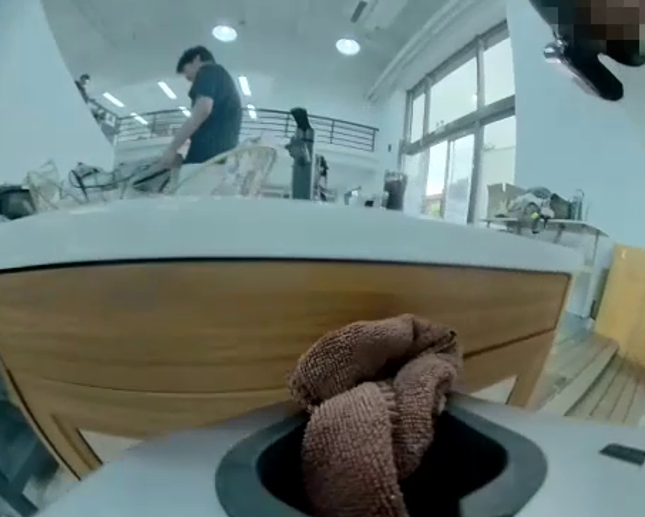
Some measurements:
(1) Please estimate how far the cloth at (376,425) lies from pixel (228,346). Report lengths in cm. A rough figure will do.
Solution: Approx. 8 centimeters
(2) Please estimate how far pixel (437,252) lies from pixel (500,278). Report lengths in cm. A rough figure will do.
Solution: Approx. 7 centimeters
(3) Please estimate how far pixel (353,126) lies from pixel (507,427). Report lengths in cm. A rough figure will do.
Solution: Approx. 674 centimeters
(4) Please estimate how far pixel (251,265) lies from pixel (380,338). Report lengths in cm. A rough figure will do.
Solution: Approx. 7 centimeters
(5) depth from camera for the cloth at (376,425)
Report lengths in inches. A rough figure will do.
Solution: Approx. 2 inches
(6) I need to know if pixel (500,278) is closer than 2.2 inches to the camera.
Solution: Nope
